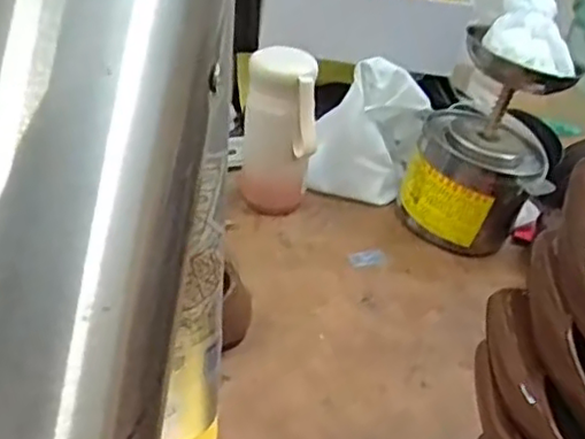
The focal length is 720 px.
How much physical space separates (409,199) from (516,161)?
0.408 ft

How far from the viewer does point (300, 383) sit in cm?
61.2

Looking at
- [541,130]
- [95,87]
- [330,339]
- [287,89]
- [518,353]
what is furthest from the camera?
[541,130]

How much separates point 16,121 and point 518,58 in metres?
0.665

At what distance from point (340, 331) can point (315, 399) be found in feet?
0.264

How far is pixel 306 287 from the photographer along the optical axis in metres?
0.704

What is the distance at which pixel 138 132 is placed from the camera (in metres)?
0.112

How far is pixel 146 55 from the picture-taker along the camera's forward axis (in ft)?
0.369

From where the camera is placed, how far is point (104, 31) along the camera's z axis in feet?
0.364

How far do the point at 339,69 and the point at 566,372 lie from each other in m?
0.628

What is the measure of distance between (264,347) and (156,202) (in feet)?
1.766

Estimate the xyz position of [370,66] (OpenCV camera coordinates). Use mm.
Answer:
(92, -181, 848)

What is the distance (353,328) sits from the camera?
0.667 meters

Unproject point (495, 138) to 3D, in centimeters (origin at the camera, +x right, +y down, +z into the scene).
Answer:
(21.4, -8.5, 75.3)

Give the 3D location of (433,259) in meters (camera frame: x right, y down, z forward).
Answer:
(0.154, 0.043, 0.779)

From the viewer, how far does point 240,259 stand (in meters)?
0.730

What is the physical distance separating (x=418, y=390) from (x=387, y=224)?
23.6 cm

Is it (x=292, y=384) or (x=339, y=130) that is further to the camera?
(x=339, y=130)

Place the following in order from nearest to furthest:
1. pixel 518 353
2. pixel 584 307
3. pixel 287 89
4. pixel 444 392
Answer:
pixel 584 307, pixel 518 353, pixel 444 392, pixel 287 89

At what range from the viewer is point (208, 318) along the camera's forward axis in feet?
0.803

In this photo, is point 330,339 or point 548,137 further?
point 548,137

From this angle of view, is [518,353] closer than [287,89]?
Yes

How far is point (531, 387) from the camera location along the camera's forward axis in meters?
0.460
